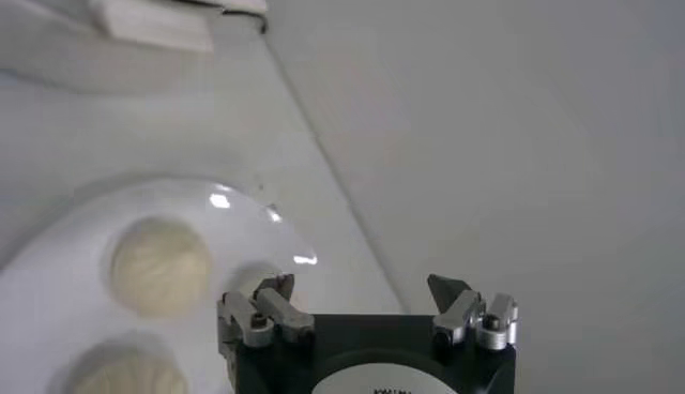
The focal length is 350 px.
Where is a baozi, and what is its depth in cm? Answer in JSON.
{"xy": [161, 264], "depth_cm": 31.7}
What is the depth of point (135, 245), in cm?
30.3
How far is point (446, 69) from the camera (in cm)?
46.7
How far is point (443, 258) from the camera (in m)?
0.526
